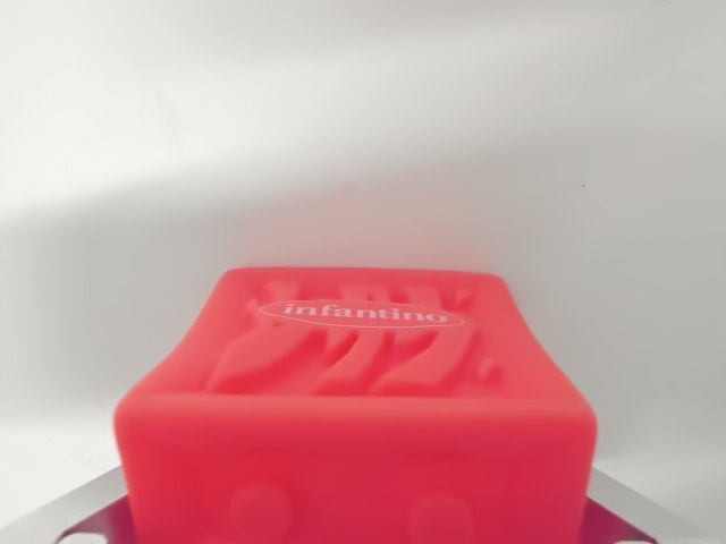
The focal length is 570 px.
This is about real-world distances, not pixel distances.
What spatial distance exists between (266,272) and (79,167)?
40mm

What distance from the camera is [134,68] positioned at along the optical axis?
0.339ft

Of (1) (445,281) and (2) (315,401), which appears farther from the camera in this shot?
(1) (445,281)

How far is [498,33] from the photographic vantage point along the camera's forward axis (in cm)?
10.1

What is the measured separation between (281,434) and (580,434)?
0.118ft

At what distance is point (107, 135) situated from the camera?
107 mm

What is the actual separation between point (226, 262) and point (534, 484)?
7.1 cm

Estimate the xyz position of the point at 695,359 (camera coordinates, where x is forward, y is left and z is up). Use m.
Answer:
(0.119, -0.066, -0.018)

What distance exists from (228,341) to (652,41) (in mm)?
88

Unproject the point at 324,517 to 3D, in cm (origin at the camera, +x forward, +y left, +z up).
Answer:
(7.1, 0.6, -3.0)

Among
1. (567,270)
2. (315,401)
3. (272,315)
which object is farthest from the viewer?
(567,270)

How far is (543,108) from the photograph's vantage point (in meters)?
0.10

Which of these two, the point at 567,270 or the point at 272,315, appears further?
the point at 567,270

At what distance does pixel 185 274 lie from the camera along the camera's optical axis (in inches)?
4.51

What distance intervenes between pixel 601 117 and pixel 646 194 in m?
0.02

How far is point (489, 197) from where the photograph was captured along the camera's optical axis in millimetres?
110

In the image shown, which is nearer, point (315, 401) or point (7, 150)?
point (315, 401)

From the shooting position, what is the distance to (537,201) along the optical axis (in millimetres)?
110

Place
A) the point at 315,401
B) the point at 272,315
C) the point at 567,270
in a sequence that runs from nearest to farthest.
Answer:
the point at 315,401 → the point at 272,315 → the point at 567,270

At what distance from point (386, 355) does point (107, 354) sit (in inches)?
2.67

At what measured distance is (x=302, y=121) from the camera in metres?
0.11

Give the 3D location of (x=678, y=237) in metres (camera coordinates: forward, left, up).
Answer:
(0.111, -0.059, 0.007)

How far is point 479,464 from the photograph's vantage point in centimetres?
6.9
